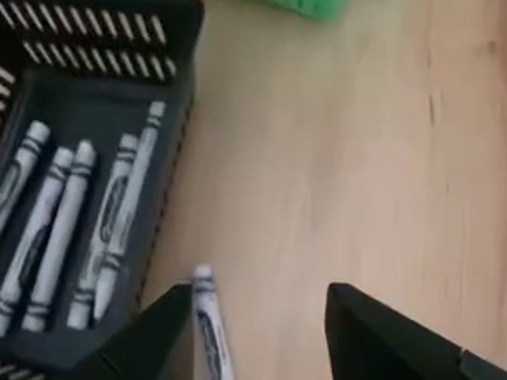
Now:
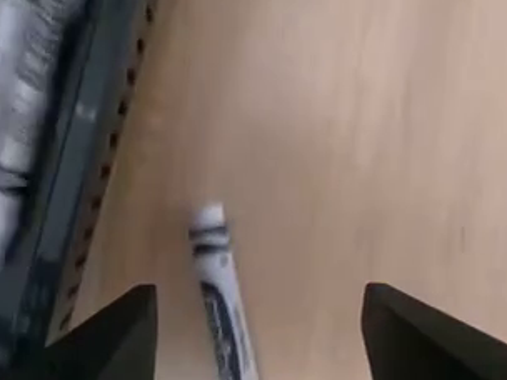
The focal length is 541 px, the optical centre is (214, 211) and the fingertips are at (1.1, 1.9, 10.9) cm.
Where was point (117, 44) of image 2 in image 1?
[163, 179]
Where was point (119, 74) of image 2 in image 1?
[164, 195]
